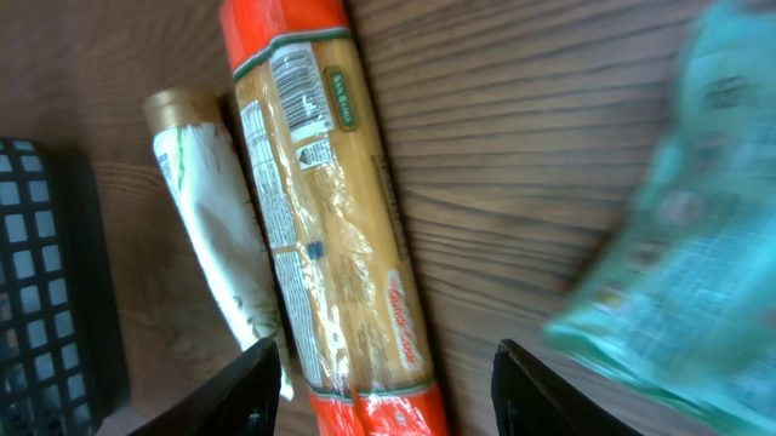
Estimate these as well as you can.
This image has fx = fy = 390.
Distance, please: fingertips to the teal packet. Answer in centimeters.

approx. 9.5 centimeters

